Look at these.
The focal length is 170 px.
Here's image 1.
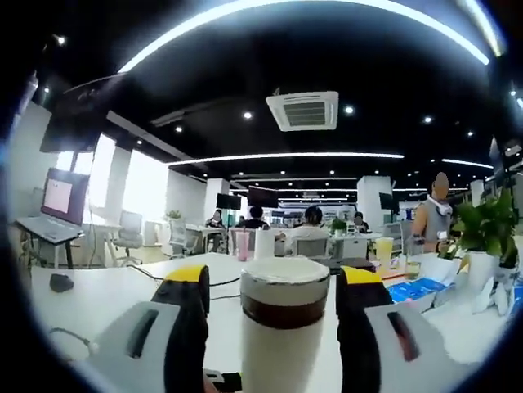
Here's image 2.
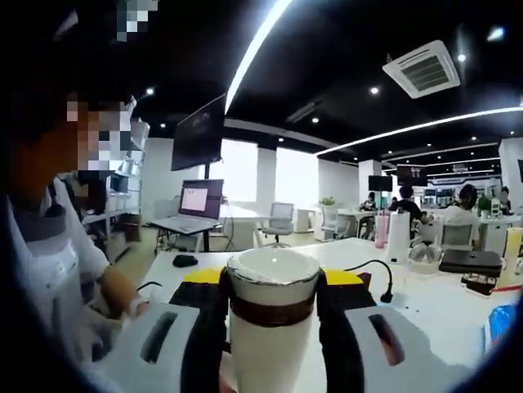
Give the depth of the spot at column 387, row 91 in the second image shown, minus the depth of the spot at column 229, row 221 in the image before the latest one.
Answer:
-176 centimeters
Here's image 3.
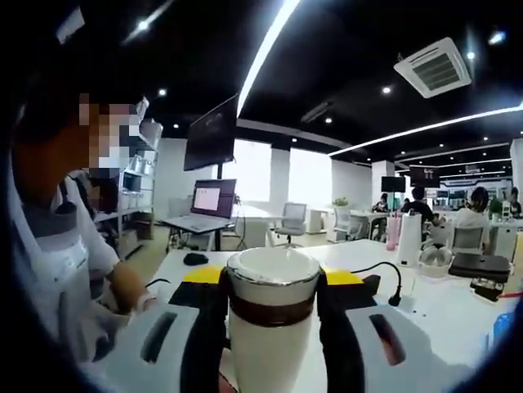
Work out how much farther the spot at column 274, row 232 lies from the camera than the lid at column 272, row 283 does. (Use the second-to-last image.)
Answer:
about 287 centimeters
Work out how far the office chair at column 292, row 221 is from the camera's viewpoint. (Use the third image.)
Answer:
about 310 centimeters
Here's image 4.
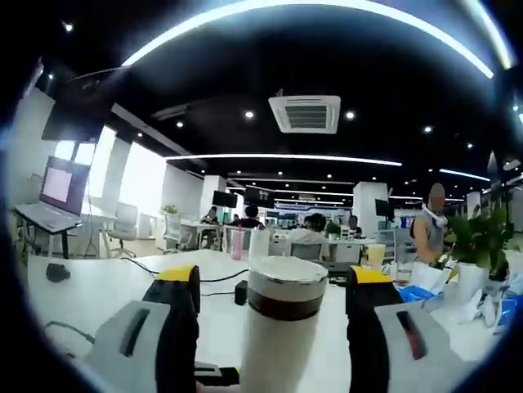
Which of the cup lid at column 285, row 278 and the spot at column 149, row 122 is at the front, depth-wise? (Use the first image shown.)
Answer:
the cup lid at column 285, row 278
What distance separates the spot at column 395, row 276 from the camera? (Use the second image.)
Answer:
about 42 centimeters
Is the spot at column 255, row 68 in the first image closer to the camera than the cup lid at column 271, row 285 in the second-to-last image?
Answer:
no
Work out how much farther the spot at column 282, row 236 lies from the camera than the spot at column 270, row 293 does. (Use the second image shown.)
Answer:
about 374 centimeters
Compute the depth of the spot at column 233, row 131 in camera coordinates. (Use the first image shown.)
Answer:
about 352 centimeters
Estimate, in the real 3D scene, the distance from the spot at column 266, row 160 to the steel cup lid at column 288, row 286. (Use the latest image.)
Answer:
about 490 centimeters
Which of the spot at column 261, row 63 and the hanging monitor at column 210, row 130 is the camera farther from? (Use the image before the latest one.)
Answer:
the spot at column 261, row 63
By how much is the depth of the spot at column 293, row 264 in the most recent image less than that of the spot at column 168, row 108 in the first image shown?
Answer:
253 centimeters
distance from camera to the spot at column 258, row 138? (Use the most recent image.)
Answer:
about 377 centimeters
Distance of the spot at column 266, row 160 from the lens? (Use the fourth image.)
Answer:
about 490 centimeters
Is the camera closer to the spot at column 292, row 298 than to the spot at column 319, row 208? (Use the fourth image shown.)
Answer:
yes
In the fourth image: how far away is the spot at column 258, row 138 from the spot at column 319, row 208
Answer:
about 281 centimeters
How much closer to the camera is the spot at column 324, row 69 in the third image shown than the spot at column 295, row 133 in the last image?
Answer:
138 centimeters
